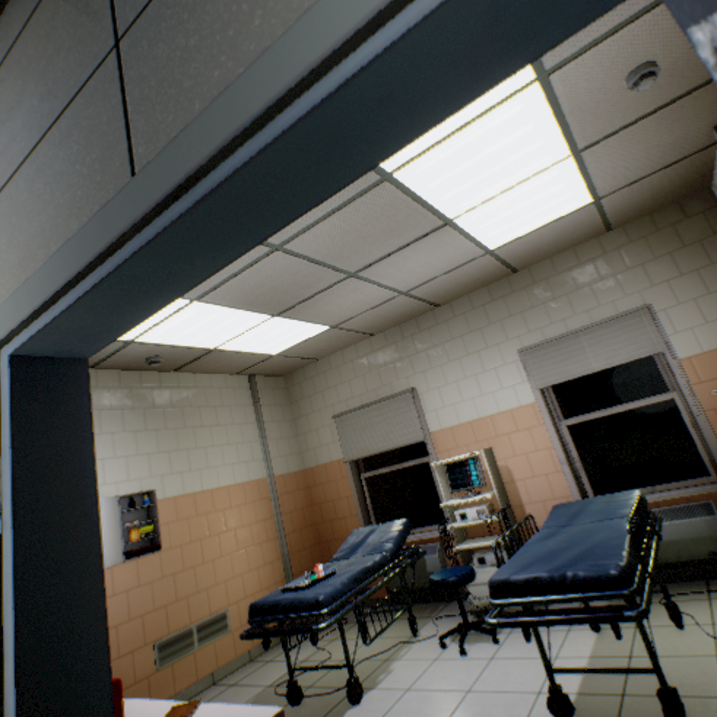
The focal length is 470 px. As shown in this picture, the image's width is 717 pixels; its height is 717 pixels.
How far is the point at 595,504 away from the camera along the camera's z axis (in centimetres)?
412

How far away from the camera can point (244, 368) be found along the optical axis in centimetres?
635

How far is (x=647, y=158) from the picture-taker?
360cm

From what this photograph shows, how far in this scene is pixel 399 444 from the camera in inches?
239

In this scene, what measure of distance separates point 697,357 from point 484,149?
123 inches

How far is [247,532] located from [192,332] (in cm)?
270

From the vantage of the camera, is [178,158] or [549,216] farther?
[549,216]

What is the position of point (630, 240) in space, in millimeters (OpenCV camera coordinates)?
(2775, -1229, 4821)

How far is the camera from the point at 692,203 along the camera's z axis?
4545mm

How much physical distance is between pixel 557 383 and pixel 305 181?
482 cm

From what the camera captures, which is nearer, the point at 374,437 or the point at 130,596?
the point at 130,596

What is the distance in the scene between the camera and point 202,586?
16.9ft

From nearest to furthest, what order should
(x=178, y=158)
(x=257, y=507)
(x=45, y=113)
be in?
(x=178, y=158)
(x=45, y=113)
(x=257, y=507)

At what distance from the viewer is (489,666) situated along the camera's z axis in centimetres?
380

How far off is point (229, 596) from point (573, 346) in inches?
182

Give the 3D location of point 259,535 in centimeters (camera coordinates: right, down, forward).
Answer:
(-125, 218, 599)

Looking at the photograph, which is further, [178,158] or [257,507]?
[257,507]

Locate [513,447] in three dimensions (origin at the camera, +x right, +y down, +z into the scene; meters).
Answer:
(1.71, 0.97, 5.38)

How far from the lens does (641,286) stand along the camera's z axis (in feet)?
15.6

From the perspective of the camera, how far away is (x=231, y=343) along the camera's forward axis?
5.24 metres

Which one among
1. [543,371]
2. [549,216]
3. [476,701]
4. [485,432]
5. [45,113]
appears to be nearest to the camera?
[45,113]

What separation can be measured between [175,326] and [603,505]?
4037 millimetres

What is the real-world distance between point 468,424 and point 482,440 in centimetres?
24
